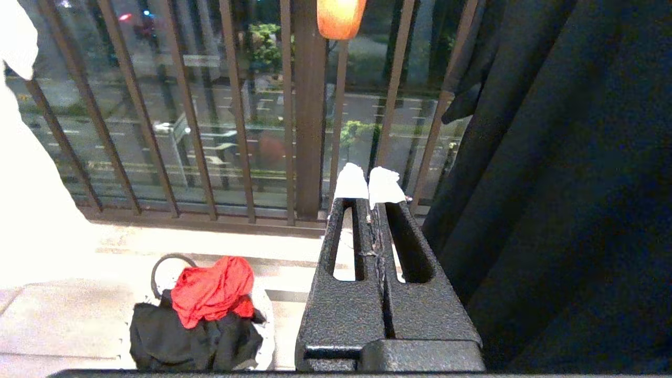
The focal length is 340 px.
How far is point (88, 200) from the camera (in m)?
1.16
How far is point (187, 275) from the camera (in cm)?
91.6
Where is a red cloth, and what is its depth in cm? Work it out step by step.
Position in the image: (208, 294)
Opposite edges: (171, 299), (252, 284)
Apparent size = sqrt((252 - 171)**2 + (299 - 284)**2) = 82 px
Real size ~ 20.7 cm
Distance = focal length * real size / apparent size = 340 * 20.7 / 82 = 85.8 cm
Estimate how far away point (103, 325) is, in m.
1.18
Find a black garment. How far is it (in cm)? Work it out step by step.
Position in the image: (213, 347)
Opposite edges: (130, 331), (256, 331)
Apparent size = 256 - 130 = 126 px
Real size ~ 30.9 cm
Distance = focal length * real size / apparent size = 340 * 30.9 / 126 = 83.4 cm
